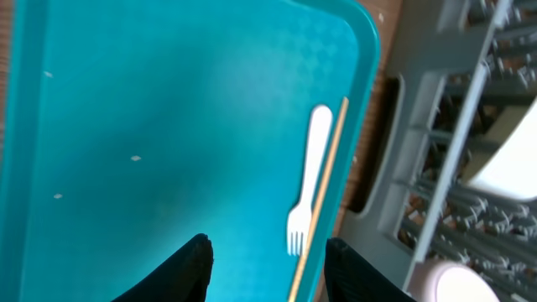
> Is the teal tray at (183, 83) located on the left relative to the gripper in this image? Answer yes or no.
Yes
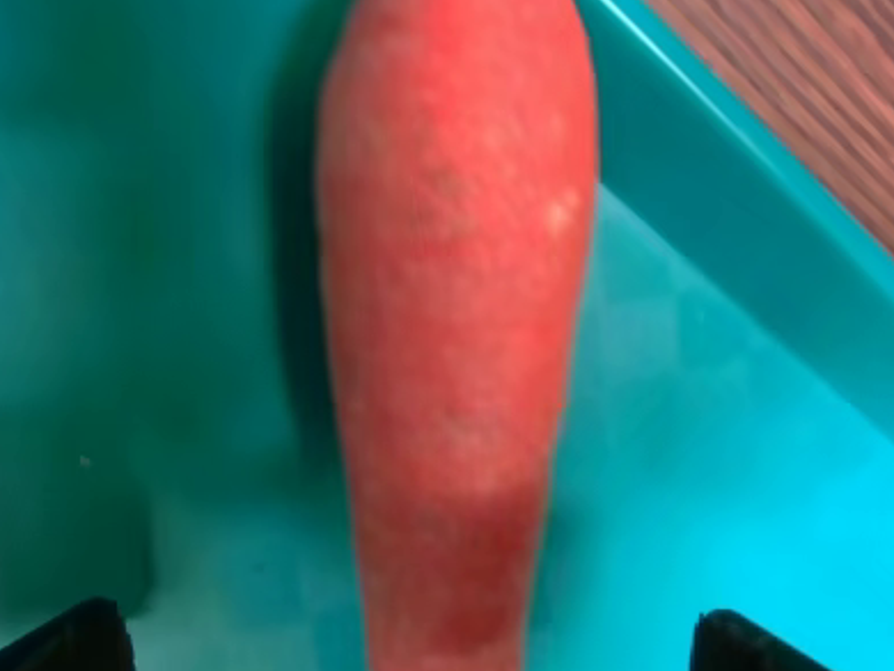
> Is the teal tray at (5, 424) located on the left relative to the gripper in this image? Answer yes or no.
Yes
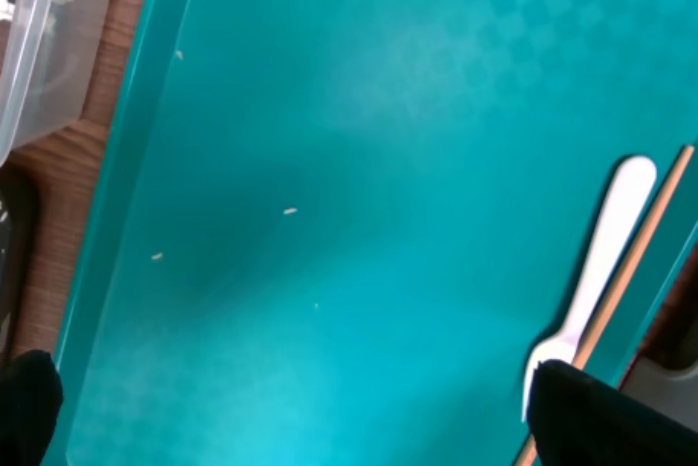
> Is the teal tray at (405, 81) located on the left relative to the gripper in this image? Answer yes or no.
No
